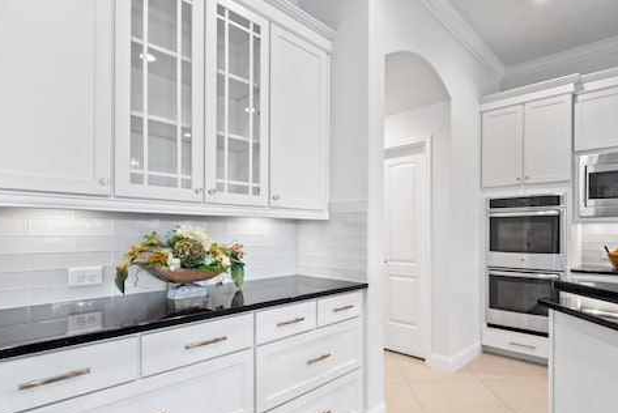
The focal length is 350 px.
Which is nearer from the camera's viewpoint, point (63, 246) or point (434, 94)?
point (63, 246)

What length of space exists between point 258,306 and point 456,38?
116 inches

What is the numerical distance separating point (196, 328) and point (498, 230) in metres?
2.93

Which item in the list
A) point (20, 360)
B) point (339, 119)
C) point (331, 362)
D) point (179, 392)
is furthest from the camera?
point (339, 119)

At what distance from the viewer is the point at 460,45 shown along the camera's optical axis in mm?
3208

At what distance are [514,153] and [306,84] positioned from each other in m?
2.19

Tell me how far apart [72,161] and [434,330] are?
115 inches

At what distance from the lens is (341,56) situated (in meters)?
2.34

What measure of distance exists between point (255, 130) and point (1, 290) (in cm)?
131

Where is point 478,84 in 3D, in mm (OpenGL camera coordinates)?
(1730, 1234, -3497)

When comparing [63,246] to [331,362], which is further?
[331,362]

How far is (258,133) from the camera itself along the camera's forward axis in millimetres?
2055

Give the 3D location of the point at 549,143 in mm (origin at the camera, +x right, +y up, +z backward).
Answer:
(2170, 568, -3040)

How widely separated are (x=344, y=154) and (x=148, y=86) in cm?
115

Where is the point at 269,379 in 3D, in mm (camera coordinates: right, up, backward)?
(-175, -804, -1640)

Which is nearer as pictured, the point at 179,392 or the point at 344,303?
the point at 179,392

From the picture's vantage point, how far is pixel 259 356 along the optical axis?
5.26 feet

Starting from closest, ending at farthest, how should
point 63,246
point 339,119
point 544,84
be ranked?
point 63,246 → point 339,119 → point 544,84

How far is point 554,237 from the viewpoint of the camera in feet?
9.55

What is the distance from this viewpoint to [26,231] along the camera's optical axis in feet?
5.10

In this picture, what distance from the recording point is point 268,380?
1634 mm

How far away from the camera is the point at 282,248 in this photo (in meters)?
2.47

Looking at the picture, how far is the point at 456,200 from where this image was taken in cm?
309
